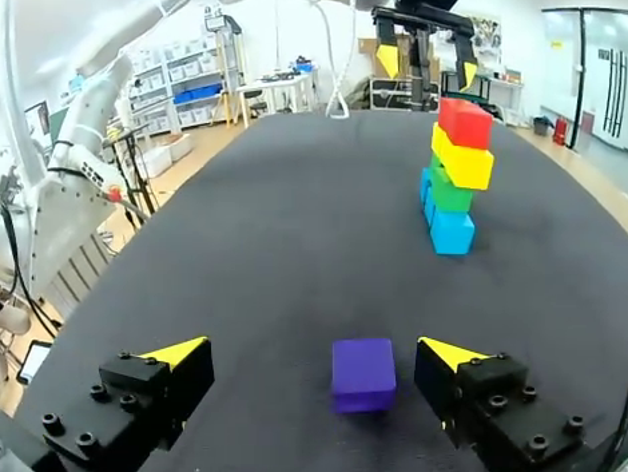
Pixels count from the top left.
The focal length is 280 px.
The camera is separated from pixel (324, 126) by 22.7 in.
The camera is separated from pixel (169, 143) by 117.1 in.
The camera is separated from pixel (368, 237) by 9.9 in.
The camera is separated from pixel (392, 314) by 7.1 in.
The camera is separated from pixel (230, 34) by 134.7 in.
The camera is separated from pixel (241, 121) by 160.0 in.
